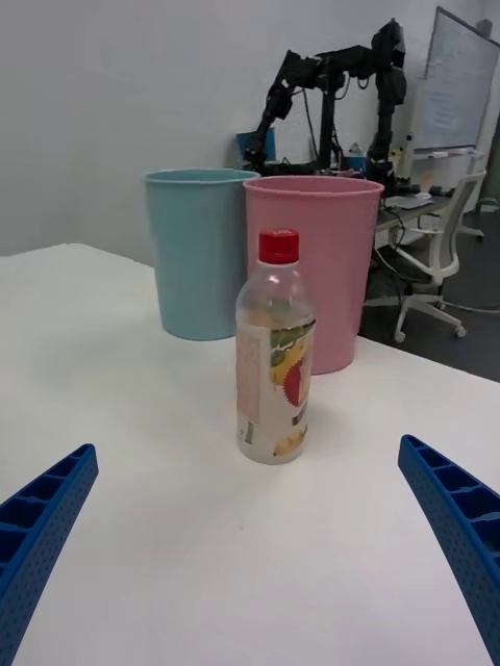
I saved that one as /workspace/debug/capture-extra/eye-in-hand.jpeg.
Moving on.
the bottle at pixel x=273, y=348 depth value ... 325 mm
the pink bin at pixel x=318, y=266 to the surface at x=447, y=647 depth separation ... 204 mm
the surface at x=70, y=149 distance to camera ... 1501 mm
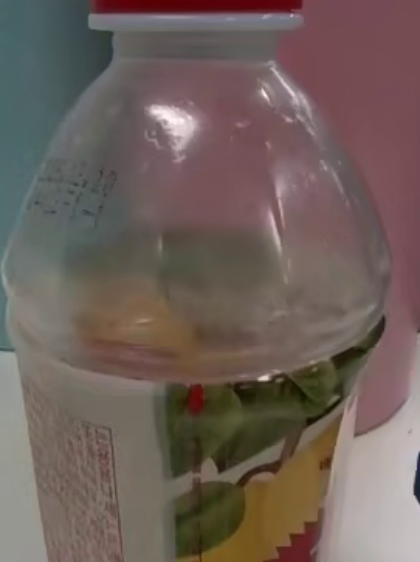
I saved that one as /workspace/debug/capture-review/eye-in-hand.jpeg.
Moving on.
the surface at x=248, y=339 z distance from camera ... 84 mm
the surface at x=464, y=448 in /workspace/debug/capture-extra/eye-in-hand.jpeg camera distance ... 394 mm
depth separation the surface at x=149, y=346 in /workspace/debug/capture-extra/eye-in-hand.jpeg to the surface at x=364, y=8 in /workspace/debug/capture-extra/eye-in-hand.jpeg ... 1983 mm
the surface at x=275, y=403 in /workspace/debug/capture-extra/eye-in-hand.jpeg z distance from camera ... 348 mm
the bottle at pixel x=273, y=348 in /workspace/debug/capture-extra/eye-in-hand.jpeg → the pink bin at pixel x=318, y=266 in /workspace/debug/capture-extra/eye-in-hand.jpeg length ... 158 mm
